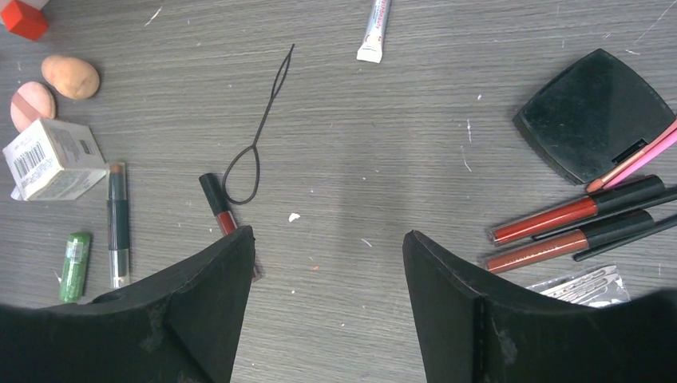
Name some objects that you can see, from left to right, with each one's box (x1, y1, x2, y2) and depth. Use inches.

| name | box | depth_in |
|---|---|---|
| white cardboard box | [2, 118, 107, 200] | 12.0 |
| beige makeup sponge | [10, 81, 56, 132] | 14.2 |
| beige makeup sponge | [42, 54, 100, 100] | 12.7 |
| green lip balm tube | [59, 232, 91, 302] | 13.5 |
| dark cosmetic tube | [107, 162, 130, 289] | 13.0 |
| red lip gloss tube | [199, 173, 237, 235] | 11.8 |
| black elastic cord | [222, 45, 295, 205] | 11.6 |
| white squeeze tube | [357, 0, 390, 63] | 10.5 |
| red lip gloss tube | [485, 210, 654, 274] | 8.6 |
| red lip gloss tube | [490, 175, 665, 246] | 8.4 |
| black compact case | [513, 49, 675, 184] | 8.4 |
| clear plastic packet | [526, 263, 630, 308] | 9.0 |
| pink pencil | [604, 131, 677, 189] | 8.5 |

